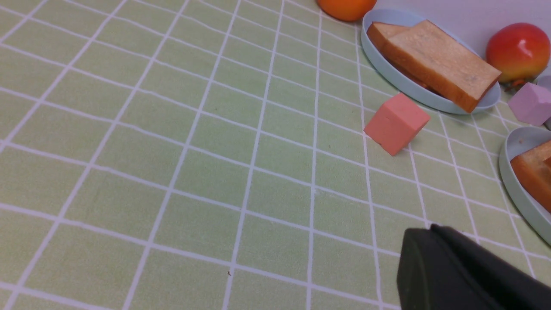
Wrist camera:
Need depth of pixel column 322, row 54 from the camera. In cm, please. Answer in JSON.
=> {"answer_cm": 45.6}
What depth would a depth sensor at the camera report for pixel column 348, row 153 (cm)? Answer in JSON.
=> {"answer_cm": 35.1}
What's the camera depth reading for pixel column 168, row 221 (cm)? Answer in JSON.
=> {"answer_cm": 23.9}
Is pixel column 100, row 204 less than 17 cm away from where the picture was taken? Answer in JSON.
=> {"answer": false}
